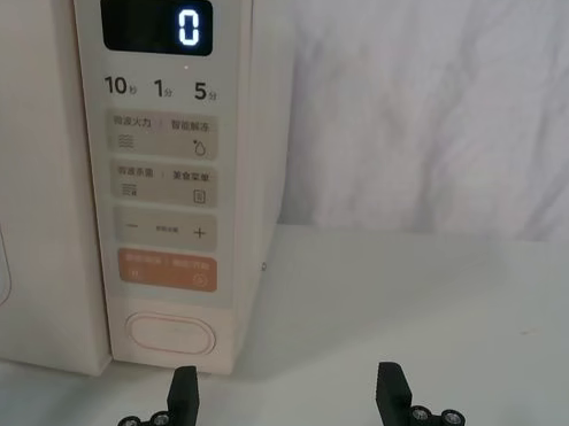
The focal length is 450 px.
Measured from the camera, the point at (366, 284) is 429 millimetres away.
From where the picture was taken, the point at (301, 70) is about 550 millimetres away.
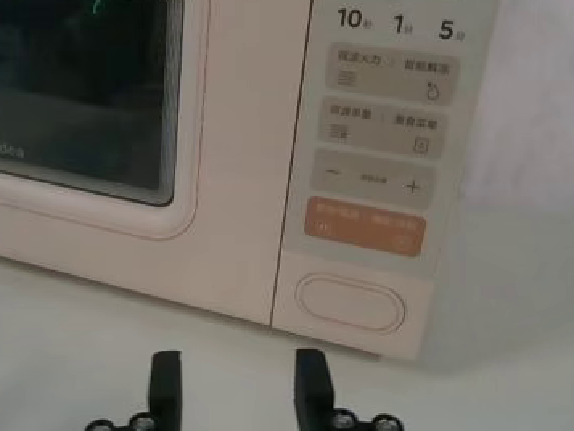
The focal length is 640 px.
Measured from the camera, the point at (241, 346) is 368 millimetres away.
From where the picture was taken, the point at (304, 298) is about 355 millimetres away.
